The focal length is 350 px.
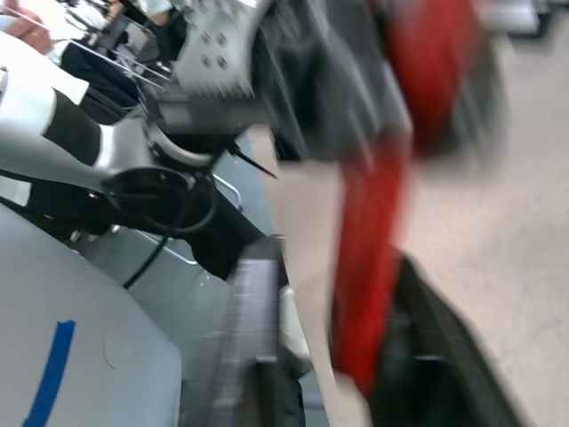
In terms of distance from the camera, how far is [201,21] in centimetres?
16.9

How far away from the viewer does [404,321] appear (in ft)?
0.215

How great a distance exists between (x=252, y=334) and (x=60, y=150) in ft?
0.777

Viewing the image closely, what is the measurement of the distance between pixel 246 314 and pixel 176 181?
9.21 inches

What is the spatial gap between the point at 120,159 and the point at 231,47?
15.2 cm

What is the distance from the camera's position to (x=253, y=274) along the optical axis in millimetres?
72

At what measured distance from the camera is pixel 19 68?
229mm

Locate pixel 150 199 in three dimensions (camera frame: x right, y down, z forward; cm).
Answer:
(-10.4, -1.1, 28.6)

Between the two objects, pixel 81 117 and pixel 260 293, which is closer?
pixel 260 293

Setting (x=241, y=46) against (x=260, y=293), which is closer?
(x=260, y=293)

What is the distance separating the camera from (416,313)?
0.066 m

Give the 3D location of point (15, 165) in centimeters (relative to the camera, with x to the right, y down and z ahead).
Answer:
(-17.6, -3.2, 23.5)

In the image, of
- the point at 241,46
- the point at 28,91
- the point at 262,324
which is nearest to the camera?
the point at 262,324

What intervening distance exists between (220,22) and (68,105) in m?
0.149

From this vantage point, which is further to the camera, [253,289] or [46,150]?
[46,150]

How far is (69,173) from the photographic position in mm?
252

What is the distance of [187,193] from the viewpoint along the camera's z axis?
0.966 ft

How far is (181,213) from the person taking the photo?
30.4cm

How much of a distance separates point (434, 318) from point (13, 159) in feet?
0.880

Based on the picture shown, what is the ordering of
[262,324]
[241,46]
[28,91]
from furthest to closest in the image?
1. [28,91]
2. [241,46]
3. [262,324]

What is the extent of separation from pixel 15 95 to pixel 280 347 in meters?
0.244

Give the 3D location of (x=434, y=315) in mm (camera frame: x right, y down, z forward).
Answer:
(29, 19, 66)

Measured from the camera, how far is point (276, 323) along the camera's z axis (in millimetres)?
66
